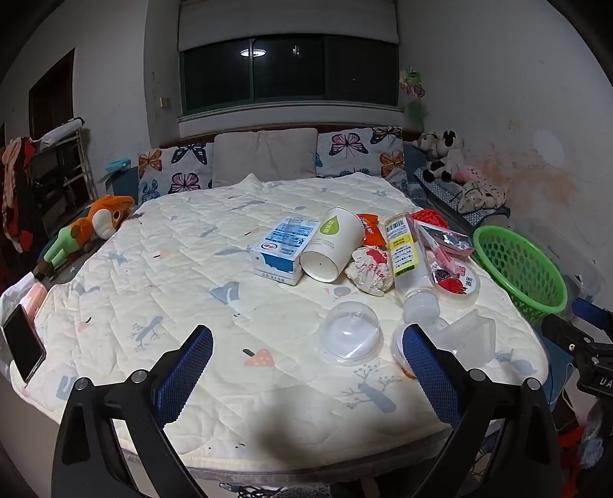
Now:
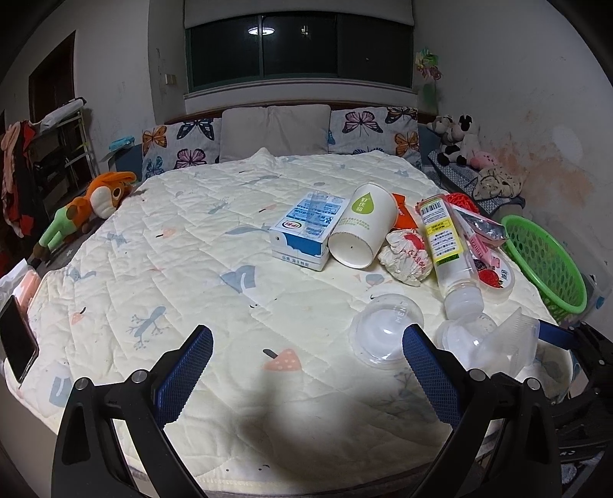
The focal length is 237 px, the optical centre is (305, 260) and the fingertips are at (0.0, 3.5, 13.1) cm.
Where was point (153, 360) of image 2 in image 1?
[153, 360]
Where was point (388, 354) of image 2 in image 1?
[349, 353]
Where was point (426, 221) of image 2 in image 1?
[390, 238]
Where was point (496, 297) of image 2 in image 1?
[461, 302]
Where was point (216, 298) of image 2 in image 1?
[206, 309]
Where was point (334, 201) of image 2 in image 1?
[308, 224]
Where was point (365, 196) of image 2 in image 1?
[332, 219]
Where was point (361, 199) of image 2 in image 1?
[329, 222]
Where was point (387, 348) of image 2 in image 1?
[348, 347]
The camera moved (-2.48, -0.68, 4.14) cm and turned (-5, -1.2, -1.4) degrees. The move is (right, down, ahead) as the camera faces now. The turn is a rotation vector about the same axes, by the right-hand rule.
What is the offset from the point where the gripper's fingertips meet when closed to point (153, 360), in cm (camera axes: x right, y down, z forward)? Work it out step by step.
In image 1: (153, 360)
Lens distortion: large, but it mostly cancels out here
With the camera's turn undone = (153, 360) rotated by (5, 1.2, 1.4) degrees = (162, 332)
Disparity in y = 332 - 360 = -28 px
Pixels from centre = 332 - 260 = 72 px
Depth = (focal length * move down - pixels from centre * move ahead) / disparity = (237 * (-0.68) - 72 * 4.14) / (-28) = (-161.16 - 298.08) / (-28) = -459.24 / (-28) = 16.4 cm
Right of the camera: about -13.4 cm
Down from the camera: about 8.8 cm
From the fingertips = (right, down, depth) - fingertips = (-13.4, 8.8, 16.4) - (0.0, 3.5, 13.1) = (-13.4, 5.3, 3.3) cm
Is that point where the fingertips would close? no
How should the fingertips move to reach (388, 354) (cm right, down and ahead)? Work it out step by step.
In image 1: (349, 353)
Lens distortion: too large to triangulate
Depth by eye: about 17.2 cm
Right of the camera: about 6.7 cm
Down from the camera: about 7.6 cm
From the fingertips = (right, down, depth) - fingertips = (6.7, 7.6, 17.2) - (0.0, 3.5, 13.1) = (6.7, 4.1, 4.1) cm
Is that point where the fingertips would close? no
